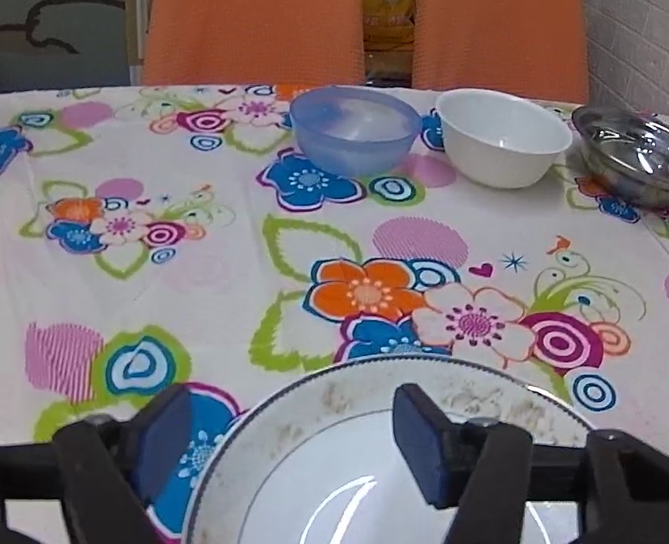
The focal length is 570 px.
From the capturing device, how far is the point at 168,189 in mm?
396

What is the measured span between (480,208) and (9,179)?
35.9 centimetres

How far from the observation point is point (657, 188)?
1.376 ft

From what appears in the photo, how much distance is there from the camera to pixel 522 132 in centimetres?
47.4

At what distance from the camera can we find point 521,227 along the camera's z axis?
1.325 feet

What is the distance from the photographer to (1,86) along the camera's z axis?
1.374 m

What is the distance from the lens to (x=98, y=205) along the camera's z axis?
1.225ft

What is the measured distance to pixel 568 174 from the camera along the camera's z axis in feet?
1.568

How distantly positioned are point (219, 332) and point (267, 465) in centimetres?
10.1

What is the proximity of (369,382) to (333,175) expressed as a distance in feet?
0.743

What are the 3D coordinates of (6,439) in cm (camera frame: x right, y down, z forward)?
(-15.1, 7.9, 22.6)

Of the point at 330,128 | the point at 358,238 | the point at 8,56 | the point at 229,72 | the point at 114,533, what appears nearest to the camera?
the point at 114,533

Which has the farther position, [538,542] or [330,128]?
[330,128]

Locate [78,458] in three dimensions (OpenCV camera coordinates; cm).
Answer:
(-4.3, 3.2, 8.6)

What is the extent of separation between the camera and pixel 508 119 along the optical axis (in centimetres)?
47.8

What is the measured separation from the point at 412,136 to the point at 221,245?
158 millimetres

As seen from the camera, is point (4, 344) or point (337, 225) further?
point (337, 225)

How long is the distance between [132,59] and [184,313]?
1288mm

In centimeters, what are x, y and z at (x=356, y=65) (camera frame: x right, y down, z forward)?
(3.9, -34.2, 91.2)

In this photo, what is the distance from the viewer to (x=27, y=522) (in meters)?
0.197

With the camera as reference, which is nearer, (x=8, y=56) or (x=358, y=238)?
(x=358, y=238)

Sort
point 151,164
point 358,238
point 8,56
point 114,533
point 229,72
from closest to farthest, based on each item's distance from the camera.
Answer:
point 114,533
point 358,238
point 151,164
point 229,72
point 8,56

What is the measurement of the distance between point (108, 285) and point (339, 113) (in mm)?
241
